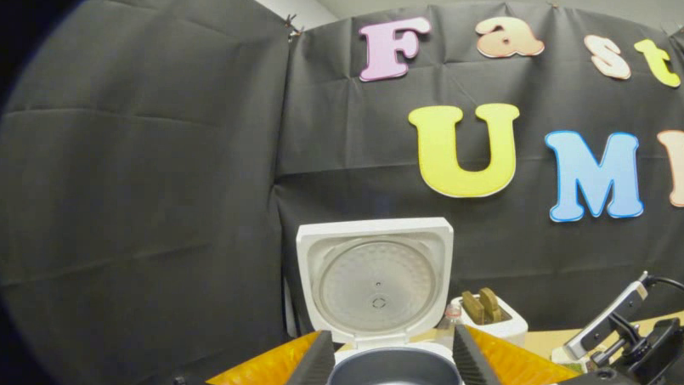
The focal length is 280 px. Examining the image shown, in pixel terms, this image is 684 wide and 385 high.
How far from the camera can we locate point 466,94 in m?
0.819

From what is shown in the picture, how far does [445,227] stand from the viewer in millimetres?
419

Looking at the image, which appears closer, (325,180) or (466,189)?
(466,189)

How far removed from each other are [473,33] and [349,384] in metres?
1.327

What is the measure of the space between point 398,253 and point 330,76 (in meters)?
0.925

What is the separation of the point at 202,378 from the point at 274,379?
2.935 ft

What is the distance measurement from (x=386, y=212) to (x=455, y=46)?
78.2 centimetres

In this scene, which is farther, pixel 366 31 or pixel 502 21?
pixel 366 31

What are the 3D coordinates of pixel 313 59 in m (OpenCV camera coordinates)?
(-0.152, -0.686, 1.098)

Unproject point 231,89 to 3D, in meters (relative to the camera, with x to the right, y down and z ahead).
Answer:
(-0.416, -0.422, 0.870)

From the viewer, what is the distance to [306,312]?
1.027m

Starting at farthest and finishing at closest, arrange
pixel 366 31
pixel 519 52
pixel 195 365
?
pixel 366 31 > pixel 519 52 > pixel 195 365

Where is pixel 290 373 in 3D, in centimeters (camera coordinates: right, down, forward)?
(-2.7, 8.9, 9.3)

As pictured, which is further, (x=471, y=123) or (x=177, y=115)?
(x=471, y=123)

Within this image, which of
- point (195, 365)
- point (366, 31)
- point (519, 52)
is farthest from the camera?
point (366, 31)

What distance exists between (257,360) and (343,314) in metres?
0.407

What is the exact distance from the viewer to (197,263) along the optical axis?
0.721m

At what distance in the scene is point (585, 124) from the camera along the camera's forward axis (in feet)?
2.013

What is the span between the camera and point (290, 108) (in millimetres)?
1103

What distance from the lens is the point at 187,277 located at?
0.682 meters

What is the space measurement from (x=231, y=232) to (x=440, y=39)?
3.700 ft

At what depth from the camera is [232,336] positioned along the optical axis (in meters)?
0.754

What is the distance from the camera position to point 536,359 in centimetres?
7.3
